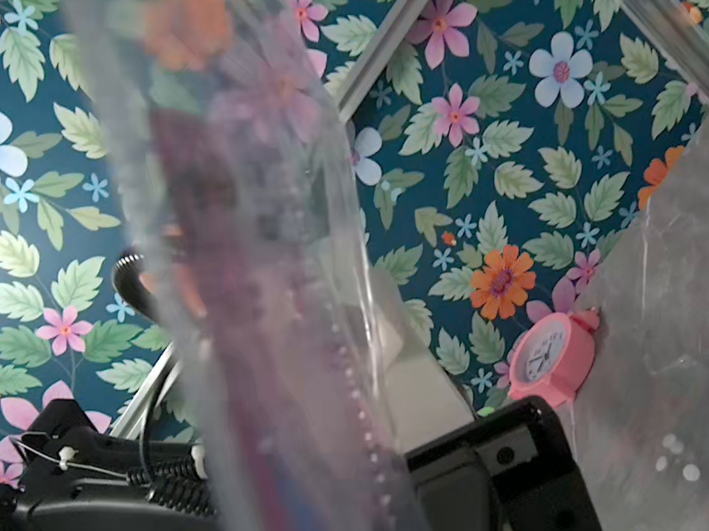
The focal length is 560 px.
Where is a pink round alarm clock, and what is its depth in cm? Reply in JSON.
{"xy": [548, 358], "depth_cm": 65.4}
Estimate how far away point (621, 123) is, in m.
0.768
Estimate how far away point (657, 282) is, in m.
0.638
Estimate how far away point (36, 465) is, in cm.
35.2
